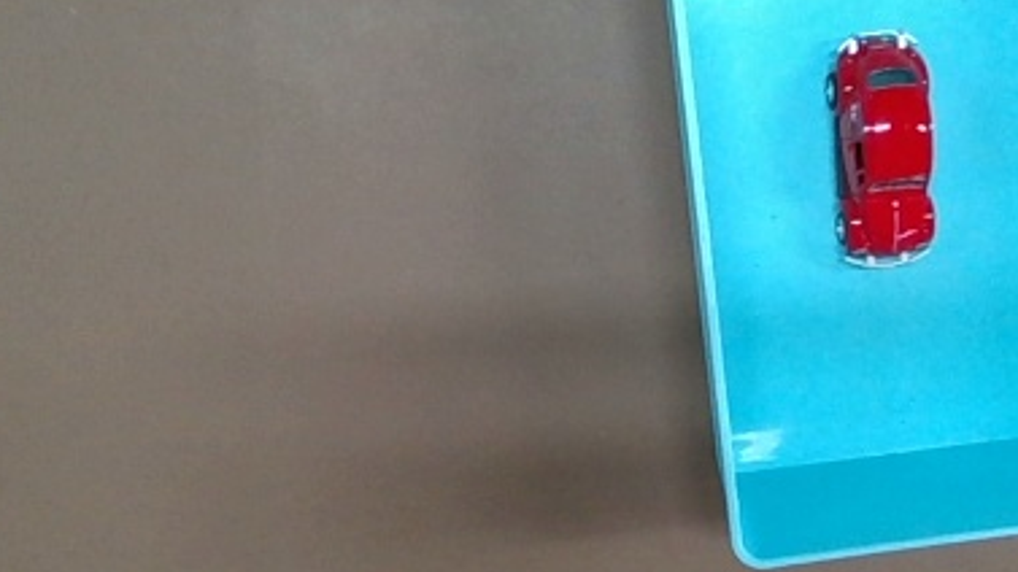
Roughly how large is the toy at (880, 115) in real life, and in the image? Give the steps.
Physical size ≈ 11.4 cm
Edge pixels: (875, 33), (889, 264)
Size in the image = √((889 − 875)² + (264 − 33)²) = 231 px
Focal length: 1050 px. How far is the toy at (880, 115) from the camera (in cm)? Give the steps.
Depth = focal length × physical size / size in the image = 1050 × 11.4 / 231 = 51.8 cm
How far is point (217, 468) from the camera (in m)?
0.575
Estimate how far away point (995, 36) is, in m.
0.525
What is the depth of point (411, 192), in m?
0.545
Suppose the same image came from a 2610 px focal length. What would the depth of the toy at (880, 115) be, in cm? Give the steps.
Depth = focal length × physical size / size in the image = 2610 × 11.4 / 231 = 128.8 cm
